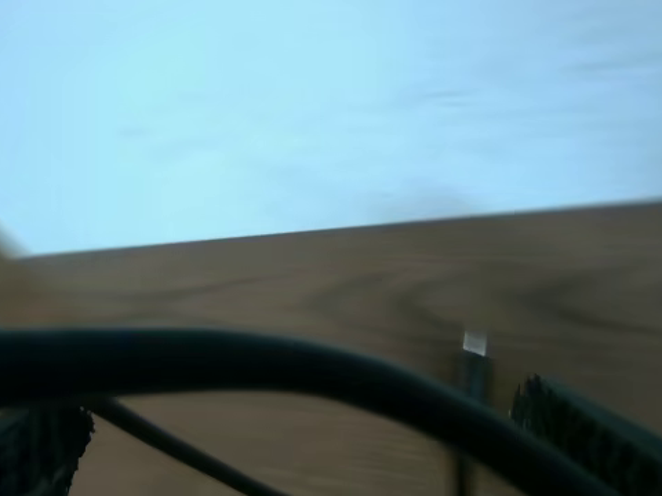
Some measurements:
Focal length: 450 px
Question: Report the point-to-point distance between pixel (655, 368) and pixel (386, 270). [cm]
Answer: 21.6 cm.

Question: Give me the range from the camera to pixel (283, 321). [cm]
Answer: 43.2 cm.

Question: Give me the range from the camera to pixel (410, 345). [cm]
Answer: 38.4 cm.

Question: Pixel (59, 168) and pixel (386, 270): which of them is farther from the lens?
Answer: Pixel (59, 168).

